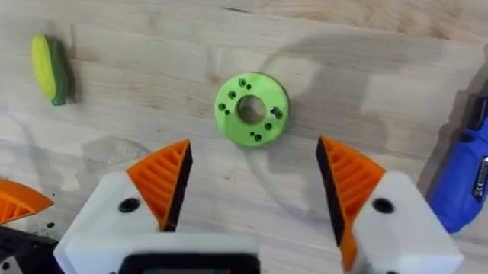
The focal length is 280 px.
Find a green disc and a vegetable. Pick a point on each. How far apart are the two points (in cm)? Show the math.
Green disc: at (250, 109), depth ≈ 35.0 cm
Vegetable: at (49, 68), depth ≈ 35.2 cm
Difference in the image plane ≈ 25.9 cm
Depth difference = 35.2 − 35.0 = 0.2 cm
Straight-line distance = √(difference in the image plane² + depth difference²) = √(25.9² + 0.2²) = 25.9 cm
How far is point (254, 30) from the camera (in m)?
0.332
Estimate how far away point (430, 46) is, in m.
0.304
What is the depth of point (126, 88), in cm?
37.3
